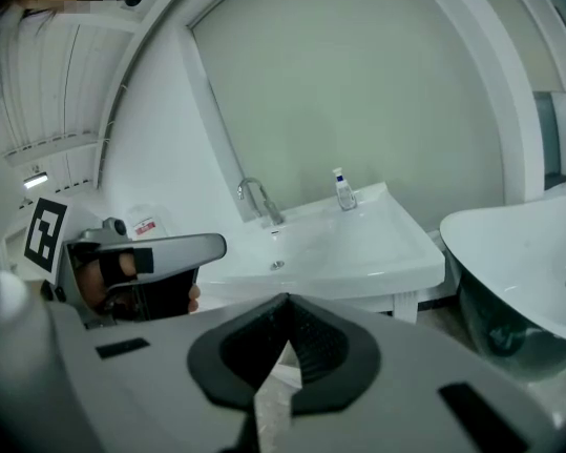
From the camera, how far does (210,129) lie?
0.802 meters

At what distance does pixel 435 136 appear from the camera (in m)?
0.477

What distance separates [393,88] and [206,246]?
911mm

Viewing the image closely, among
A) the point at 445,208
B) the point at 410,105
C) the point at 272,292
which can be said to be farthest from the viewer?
the point at 445,208

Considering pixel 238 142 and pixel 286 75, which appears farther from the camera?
pixel 238 142

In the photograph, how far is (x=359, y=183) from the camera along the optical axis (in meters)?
0.714

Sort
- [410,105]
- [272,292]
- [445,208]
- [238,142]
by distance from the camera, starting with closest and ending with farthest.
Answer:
[272,292] → [410,105] → [445,208] → [238,142]

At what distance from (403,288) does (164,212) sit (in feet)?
5.521

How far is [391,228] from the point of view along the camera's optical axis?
300 millimetres

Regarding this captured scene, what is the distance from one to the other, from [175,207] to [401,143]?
1558 millimetres

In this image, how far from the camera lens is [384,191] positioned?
52.0 centimetres

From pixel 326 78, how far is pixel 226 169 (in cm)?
71.3

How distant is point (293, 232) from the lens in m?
0.624

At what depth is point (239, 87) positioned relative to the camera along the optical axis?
0.747 meters

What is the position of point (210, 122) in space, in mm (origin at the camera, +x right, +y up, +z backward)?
(-437, 604, -800)

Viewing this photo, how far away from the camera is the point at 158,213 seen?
1350mm

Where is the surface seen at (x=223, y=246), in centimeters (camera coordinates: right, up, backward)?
(-5.2, -1.8, -13.6)

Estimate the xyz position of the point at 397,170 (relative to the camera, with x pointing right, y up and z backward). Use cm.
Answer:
(53.7, 26.2, -61.7)

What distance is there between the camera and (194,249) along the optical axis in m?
0.116

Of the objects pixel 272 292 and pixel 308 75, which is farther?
pixel 308 75

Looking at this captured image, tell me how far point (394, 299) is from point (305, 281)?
17.4 cm

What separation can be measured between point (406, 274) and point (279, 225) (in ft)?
1.911

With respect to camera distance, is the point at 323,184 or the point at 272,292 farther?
the point at 323,184
